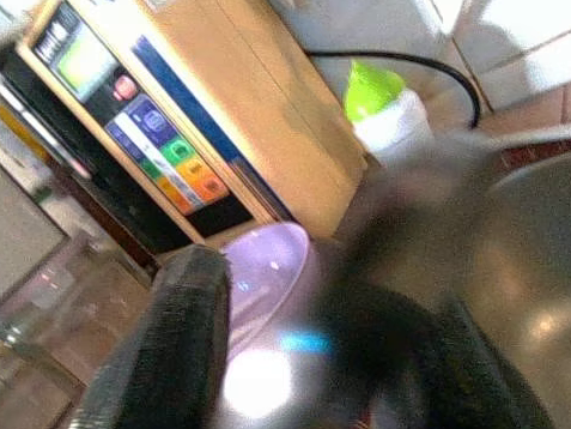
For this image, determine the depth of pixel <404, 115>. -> It's about 35.2 centimetres away.
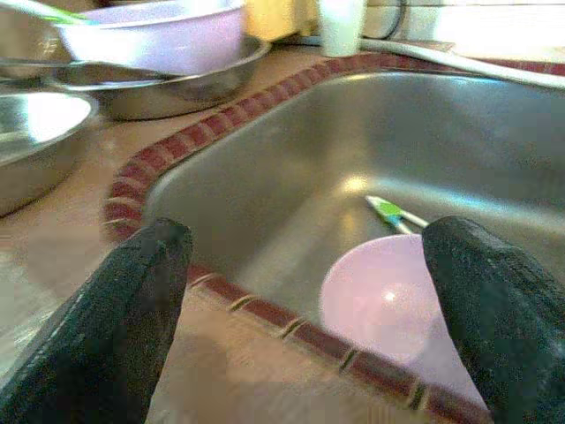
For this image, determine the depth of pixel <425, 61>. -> It's about 34.9 centimetres away.
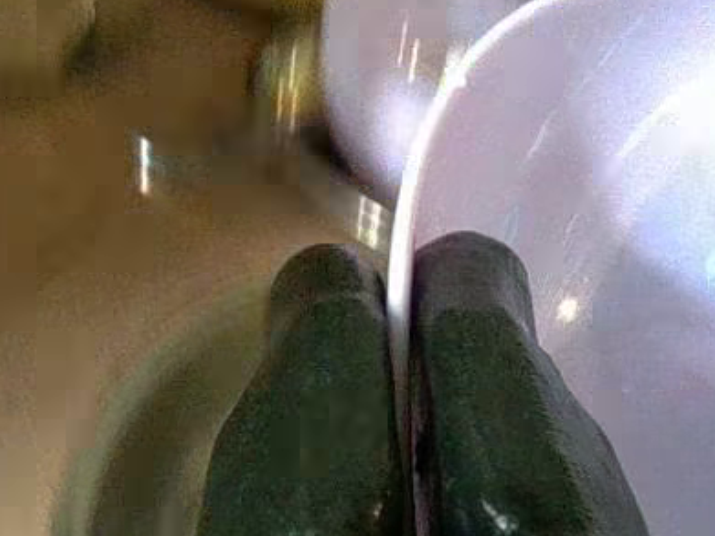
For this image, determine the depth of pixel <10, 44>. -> It's about 23.9 centimetres away.
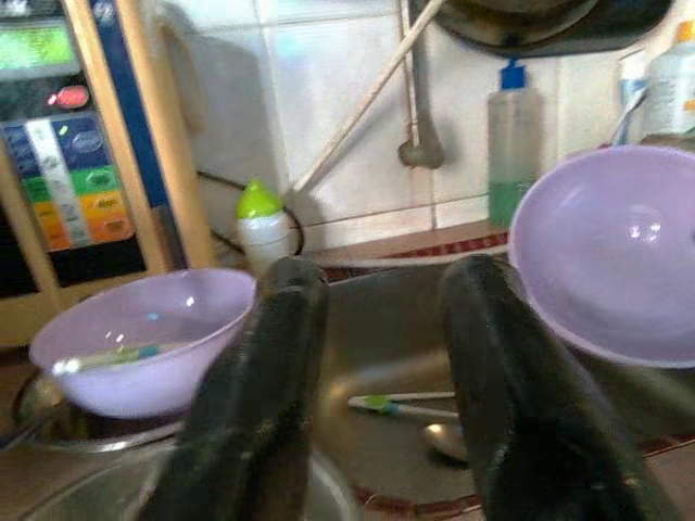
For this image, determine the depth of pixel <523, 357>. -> It's about 6.4 centimetres away.
